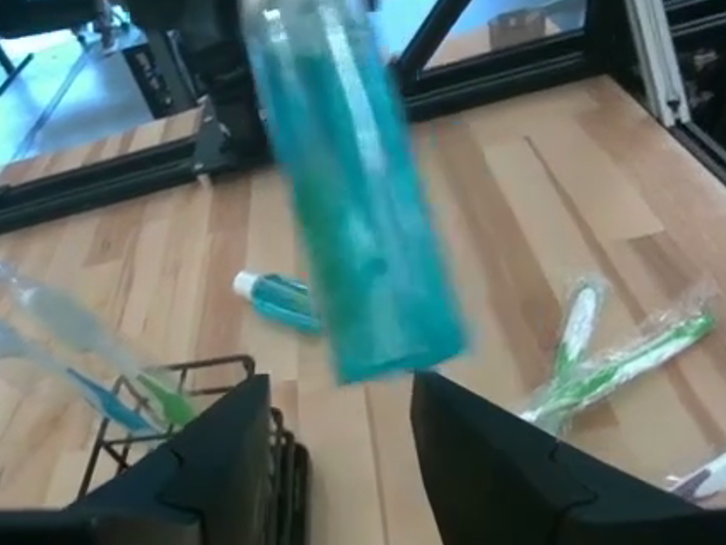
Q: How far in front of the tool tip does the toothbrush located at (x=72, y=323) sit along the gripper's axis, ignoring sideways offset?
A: 8.3cm.
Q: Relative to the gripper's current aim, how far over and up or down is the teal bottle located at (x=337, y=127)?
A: Left: 0.4cm, then up: 5.1cm.
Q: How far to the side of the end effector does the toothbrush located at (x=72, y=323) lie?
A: Left: 9.0cm.
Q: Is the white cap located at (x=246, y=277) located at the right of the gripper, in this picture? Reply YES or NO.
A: NO.
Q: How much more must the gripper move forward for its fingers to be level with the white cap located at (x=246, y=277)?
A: 31.3cm.
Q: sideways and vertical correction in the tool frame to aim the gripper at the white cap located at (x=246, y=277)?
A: Left: 5.1cm, then down: 7.7cm.
